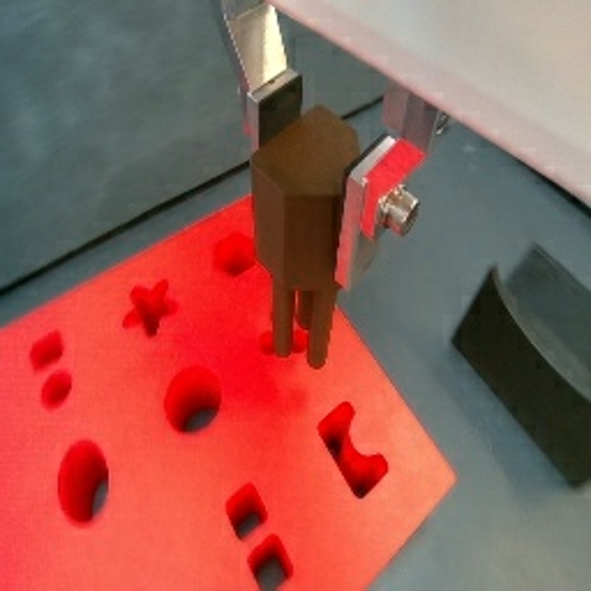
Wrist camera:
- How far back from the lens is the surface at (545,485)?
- 26.3 cm from the camera.
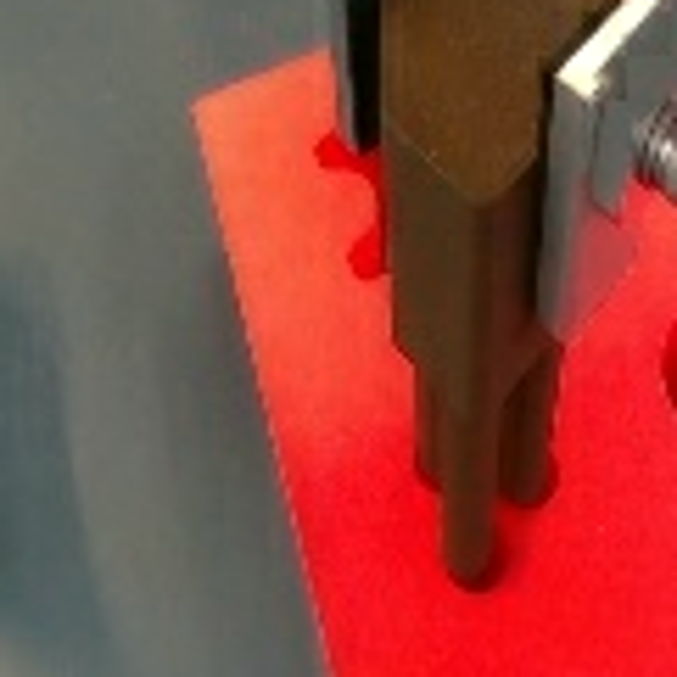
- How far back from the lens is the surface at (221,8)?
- 36.3 cm from the camera.
